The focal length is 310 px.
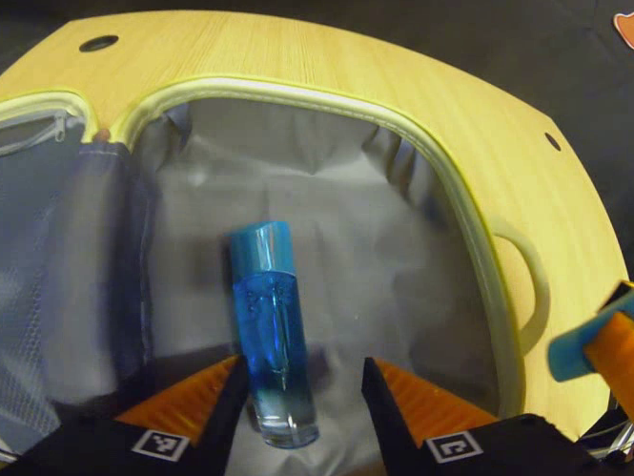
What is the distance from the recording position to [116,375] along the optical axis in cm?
9.7

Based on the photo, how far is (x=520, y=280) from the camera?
28.3 cm

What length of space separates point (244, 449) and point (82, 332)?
12.0 cm

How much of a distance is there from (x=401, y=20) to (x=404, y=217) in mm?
436

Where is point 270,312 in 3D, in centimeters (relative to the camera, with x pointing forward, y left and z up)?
(15.1, 2.4, -4.3)

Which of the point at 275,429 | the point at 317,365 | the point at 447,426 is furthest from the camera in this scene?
the point at 317,365

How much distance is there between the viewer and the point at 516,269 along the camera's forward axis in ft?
0.95

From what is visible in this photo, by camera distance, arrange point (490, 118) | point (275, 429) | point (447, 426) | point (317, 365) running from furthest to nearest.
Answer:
point (490, 118) > point (317, 365) > point (275, 429) > point (447, 426)

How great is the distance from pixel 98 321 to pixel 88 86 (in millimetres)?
305

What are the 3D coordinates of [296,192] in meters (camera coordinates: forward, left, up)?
(0.231, 0.016, 0.040)

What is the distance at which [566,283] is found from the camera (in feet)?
1.04

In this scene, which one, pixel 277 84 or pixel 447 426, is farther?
pixel 277 84

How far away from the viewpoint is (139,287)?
151 millimetres

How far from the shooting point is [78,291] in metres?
0.10

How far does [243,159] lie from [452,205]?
159 millimetres

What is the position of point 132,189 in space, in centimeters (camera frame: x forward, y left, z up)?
(14.3, 10.1, 3.0)

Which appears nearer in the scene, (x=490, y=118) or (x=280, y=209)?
(x=280, y=209)

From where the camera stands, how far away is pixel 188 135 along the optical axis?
19.6cm

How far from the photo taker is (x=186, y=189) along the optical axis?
19.9 cm

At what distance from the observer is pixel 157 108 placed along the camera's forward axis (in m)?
0.15

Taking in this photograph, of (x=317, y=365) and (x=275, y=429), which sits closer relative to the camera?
(x=275, y=429)

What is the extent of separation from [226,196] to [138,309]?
0.11m

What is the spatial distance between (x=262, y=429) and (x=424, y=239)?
18.0cm
